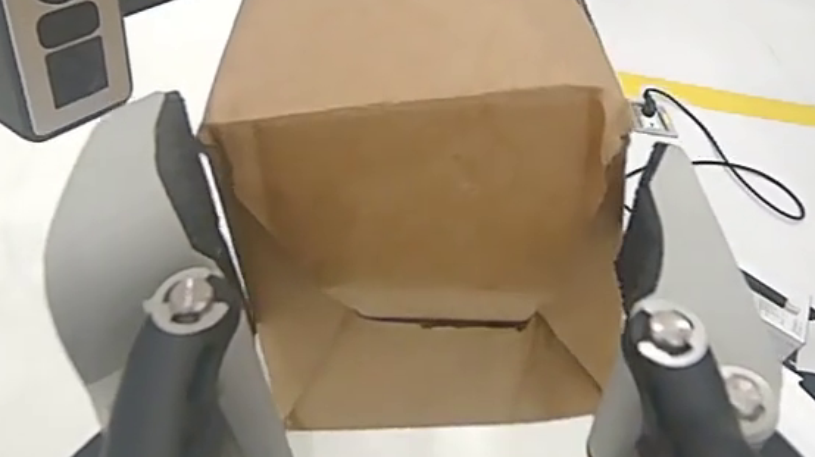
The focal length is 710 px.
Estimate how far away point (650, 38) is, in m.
2.038
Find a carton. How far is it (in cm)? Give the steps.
Pixel: (418, 134)
Endpoints: (218, 185), (624, 172)
Size in pixels = √((624 − 218)² + (185 − 172)²) = 406 px
Actual size ≈ 6.4 cm
Distance from the camera = focal length × actual size / size in pixels = 710 × 6.4 / 406 = 11.2 cm
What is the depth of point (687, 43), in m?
2.066
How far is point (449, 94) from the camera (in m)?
0.105
